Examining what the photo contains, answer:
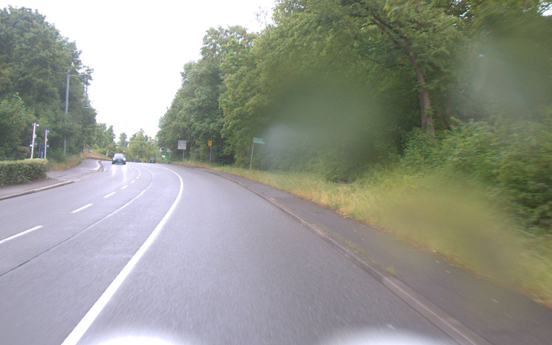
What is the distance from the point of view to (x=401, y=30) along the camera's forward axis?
69.8 feet

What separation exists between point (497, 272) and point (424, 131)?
16135 millimetres

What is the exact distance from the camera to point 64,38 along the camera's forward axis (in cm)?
6452

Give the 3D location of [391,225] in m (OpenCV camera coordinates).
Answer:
(2.36, 1.03, 12.17)

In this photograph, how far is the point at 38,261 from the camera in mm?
8379

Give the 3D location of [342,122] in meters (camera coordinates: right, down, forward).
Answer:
(2.72, -1.95, 23.91)

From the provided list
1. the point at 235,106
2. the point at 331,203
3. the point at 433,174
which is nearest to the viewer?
the point at 331,203

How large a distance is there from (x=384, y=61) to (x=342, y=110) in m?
3.19

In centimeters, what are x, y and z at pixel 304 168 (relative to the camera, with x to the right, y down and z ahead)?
(197, -26, 4064)

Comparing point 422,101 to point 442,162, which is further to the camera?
point 422,101

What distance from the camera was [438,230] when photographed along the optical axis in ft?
33.5

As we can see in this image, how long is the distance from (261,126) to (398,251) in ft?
139

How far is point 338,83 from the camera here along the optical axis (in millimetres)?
24278

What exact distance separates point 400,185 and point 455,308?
600 inches

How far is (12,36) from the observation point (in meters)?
53.5

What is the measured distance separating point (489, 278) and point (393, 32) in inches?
612

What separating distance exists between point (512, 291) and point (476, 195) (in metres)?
9.11

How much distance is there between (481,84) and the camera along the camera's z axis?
23601 mm

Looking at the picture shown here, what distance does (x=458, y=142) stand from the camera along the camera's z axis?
18.9 meters

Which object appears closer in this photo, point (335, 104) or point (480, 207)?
point (480, 207)

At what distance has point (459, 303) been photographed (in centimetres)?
606

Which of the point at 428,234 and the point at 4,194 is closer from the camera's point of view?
the point at 428,234

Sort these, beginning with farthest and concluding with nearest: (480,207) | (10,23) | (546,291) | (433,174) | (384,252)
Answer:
(10,23) → (433,174) → (480,207) → (384,252) → (546,291)
